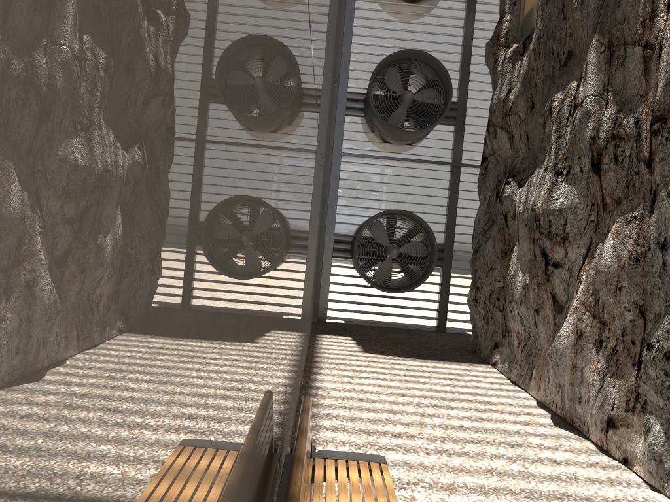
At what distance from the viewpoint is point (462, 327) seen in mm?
12548

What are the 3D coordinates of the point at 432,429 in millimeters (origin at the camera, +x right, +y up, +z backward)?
(928, -1697, -5502)

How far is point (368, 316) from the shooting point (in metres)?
12.5

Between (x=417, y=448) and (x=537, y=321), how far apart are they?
10.2ft

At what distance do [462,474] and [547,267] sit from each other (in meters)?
3.27

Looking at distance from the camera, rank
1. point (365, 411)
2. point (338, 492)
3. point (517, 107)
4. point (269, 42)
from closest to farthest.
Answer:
point (269, 42) → point (338, 492) → point (365, 411) → point (517, 107)

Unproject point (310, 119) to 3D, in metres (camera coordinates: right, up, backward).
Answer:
(-0.13, 0.69, -3.03)

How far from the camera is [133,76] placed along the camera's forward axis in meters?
0.41

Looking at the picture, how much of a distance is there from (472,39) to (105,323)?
43.1ft

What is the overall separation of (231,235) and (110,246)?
1.61ft

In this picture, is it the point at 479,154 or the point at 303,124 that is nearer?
the point at 303,124

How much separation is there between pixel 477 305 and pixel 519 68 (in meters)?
3.79

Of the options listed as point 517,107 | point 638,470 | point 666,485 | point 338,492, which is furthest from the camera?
point 517,107

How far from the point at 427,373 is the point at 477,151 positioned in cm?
595

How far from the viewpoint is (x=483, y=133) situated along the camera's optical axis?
12.5m

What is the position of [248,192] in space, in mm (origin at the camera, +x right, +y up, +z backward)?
(-153, 104, -1034)

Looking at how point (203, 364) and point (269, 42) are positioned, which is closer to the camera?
point (203, 364)

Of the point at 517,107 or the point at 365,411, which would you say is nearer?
the point at 365,411

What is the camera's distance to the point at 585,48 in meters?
6.64

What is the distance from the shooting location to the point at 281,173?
64.8 inches

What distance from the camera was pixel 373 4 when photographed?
12434 mm

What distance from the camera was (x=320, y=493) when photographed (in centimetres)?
285

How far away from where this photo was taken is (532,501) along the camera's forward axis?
4.06 metres
